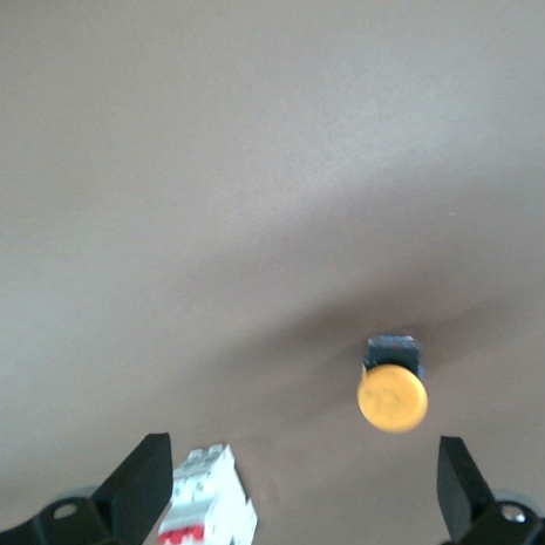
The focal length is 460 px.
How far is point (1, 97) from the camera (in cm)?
32.0
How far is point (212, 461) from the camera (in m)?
0.338
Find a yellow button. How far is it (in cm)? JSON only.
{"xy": [392, 397], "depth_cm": 25.9}
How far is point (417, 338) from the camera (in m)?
0.334
